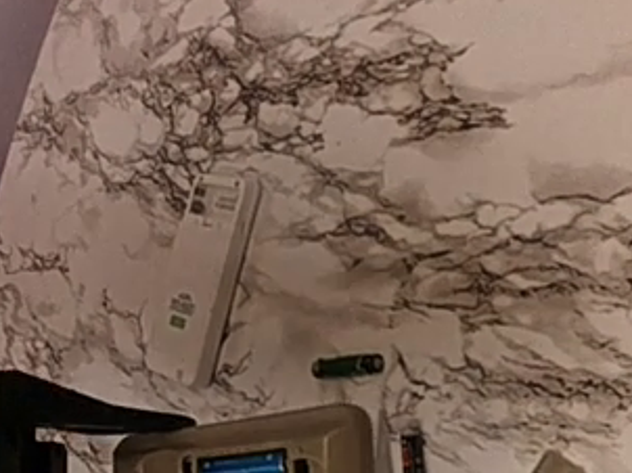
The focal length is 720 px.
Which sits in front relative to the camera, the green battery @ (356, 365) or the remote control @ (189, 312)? The green battery is closer.
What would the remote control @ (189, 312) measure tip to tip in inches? About 5.4 inches.
